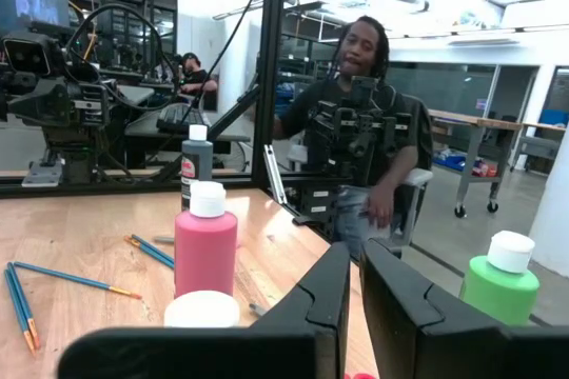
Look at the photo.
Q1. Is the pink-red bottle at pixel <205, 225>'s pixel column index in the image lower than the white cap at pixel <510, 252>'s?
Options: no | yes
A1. yes

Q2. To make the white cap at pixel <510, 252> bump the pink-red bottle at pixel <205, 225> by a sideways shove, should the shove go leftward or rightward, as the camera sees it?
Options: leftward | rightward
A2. leftward

